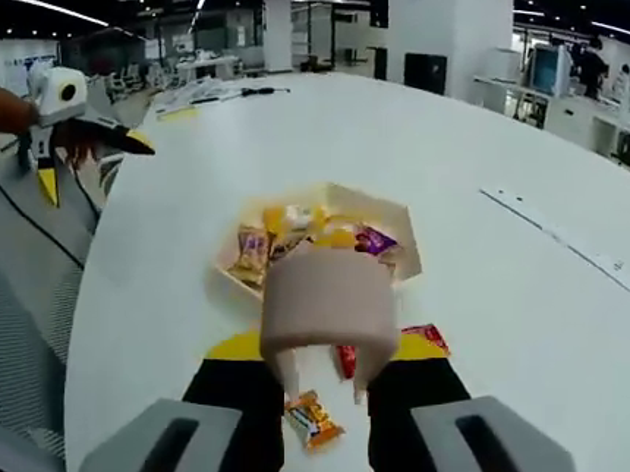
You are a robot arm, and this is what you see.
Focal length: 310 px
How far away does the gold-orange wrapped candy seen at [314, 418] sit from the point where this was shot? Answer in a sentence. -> The photo places the gold-orange wrapped candy seen at [314, 418] at a depth of 0.18 m.
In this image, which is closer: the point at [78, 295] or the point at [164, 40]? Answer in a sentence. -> Between the point at [78, 295] and the point at [164, 40], the one closer to the camera is the point at [78, 295].
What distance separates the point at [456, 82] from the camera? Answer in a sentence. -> The camera sees the point at [456, 82] at a depth of 2.46 m.
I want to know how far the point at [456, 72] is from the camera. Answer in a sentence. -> The range from the camera to the point at [456, 72] is 2.40 m.
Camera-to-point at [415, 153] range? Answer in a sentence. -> The point at [415, 153] lies at roughly 0.59 m from the camera.
